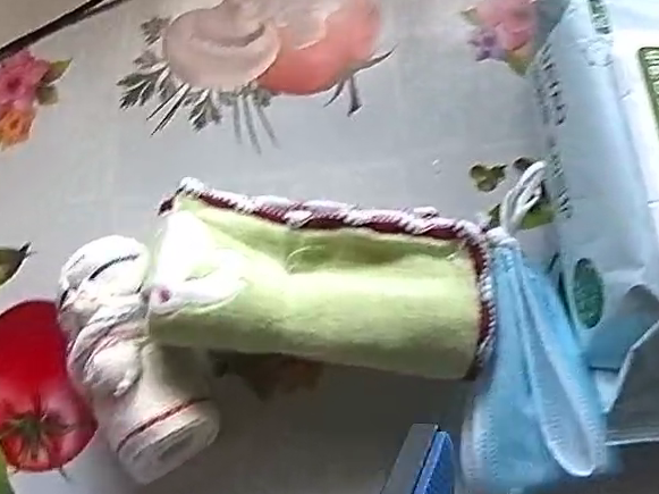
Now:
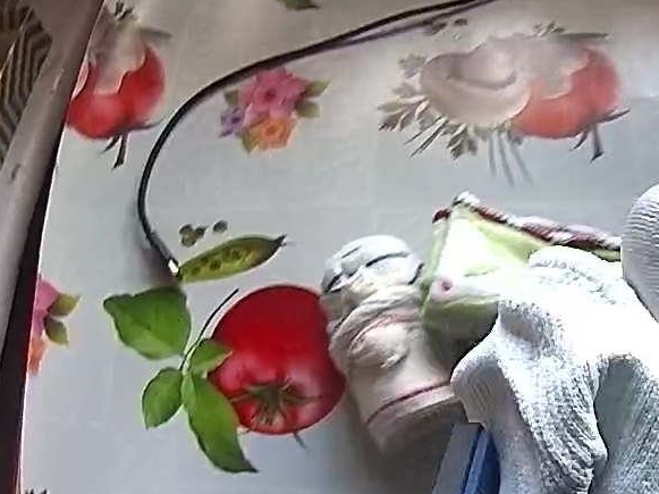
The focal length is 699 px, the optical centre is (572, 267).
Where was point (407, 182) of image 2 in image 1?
[149, 165]
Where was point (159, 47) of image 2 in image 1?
out of view
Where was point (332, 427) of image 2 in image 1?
[93, 458]
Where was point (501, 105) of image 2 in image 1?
[248, 62]
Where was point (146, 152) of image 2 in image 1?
out of view
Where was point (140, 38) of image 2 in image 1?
out of view
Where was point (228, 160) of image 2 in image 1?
out of view
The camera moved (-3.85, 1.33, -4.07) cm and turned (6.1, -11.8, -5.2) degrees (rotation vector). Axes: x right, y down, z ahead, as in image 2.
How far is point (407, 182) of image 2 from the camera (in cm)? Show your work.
In image 1: (149, 165)
Lens distortion: too large to triangulate
Depth ≈ 32.1 cm
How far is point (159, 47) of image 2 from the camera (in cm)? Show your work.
In image 1: out of view, so can't triangulate
Depth ≈ 32.4 cm
